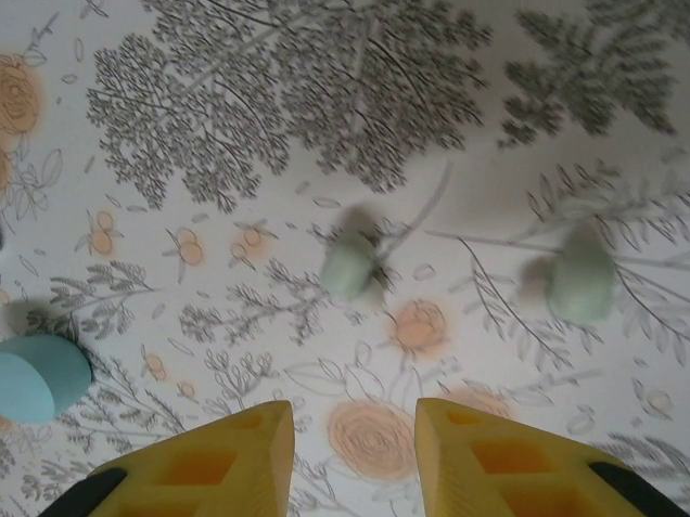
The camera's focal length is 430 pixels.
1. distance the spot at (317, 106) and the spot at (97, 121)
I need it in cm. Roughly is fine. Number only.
9
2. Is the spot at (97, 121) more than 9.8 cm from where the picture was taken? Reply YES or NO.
YES.
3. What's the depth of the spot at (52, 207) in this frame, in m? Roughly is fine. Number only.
0.19
